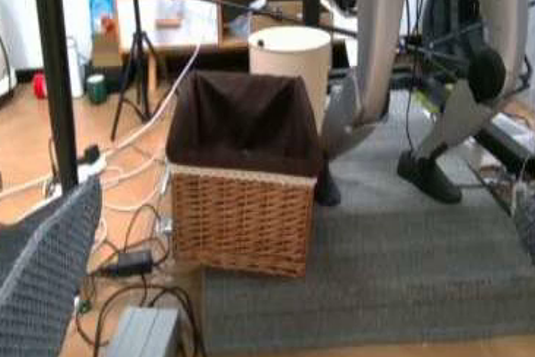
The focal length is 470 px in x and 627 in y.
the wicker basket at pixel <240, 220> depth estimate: 993 mm
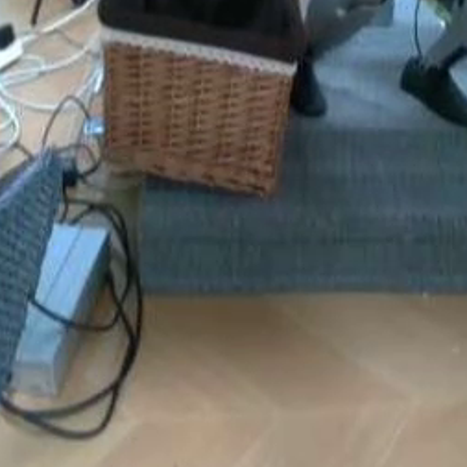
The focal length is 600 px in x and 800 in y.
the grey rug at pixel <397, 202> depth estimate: 1015 mm
